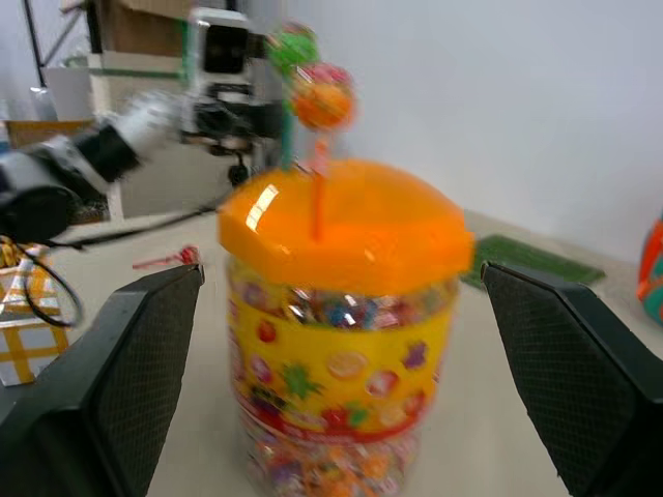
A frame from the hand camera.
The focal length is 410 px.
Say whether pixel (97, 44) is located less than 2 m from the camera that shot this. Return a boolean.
True
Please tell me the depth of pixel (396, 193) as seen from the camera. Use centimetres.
21.2 cm.
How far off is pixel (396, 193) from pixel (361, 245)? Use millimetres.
44 mm.
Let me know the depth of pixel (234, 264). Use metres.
0.223 m.
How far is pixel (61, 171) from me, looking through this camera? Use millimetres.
371 mm.
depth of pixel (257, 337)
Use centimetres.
21.7 cm.
